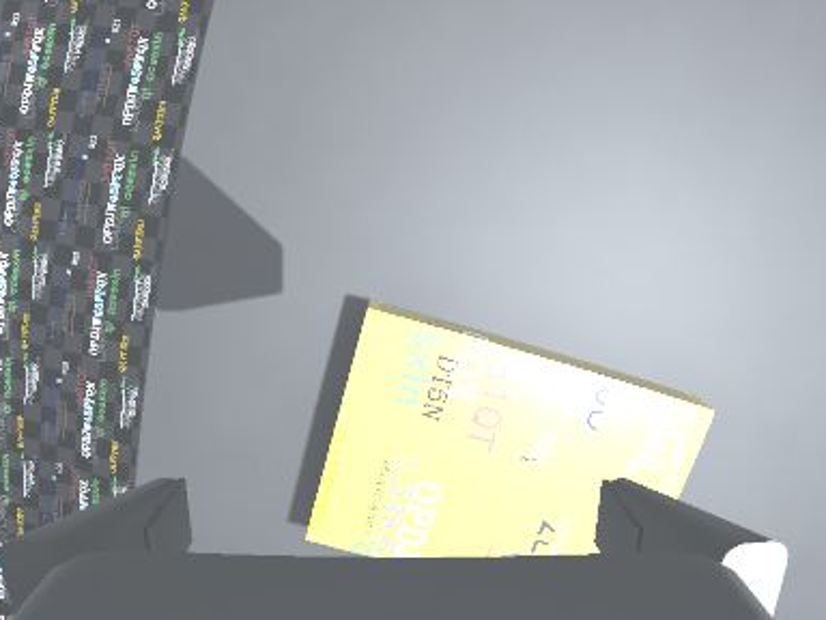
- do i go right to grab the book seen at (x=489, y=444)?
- Yes
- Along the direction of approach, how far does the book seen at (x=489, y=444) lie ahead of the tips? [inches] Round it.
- 7 inches
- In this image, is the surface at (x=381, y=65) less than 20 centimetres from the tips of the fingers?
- No
